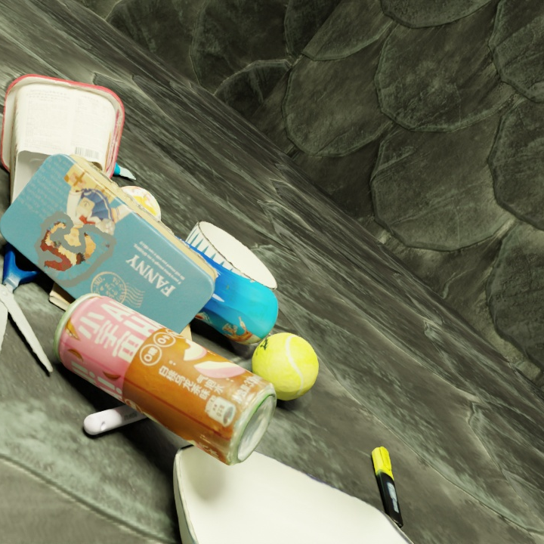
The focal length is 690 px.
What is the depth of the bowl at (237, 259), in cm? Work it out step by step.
Endpoints: (192, 228), (277, 285)
Actual span ≈ 11.8 cm
Apparent span = √((277 - 192)² + (285 - 228)²) = 102 px
Distance = focal length · actual span / apparent span = 690 · 11.8 / 102 = 79.8 cm
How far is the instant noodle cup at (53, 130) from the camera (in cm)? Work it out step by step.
Endpoints: (15, 78), (14, 199)
Actual span ≈ 11.6 cm
Apparent span = √((15 - 14)² + (199 - 78)²) = 121 px
Distance = focal length · actual span / apparent span = 690 · 11.6 / 121 = 66.1 cm
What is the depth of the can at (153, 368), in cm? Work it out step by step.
Endpoints: (64, 313), (264, 433)
Actual span ≈ 15.4 cm
Apparent span = √((264 - 64)² + (433 - 313)²) = 233 px
Distance = focal length · actual span / apparent span = 690 · 15.4 / 233 = 45.6 cm
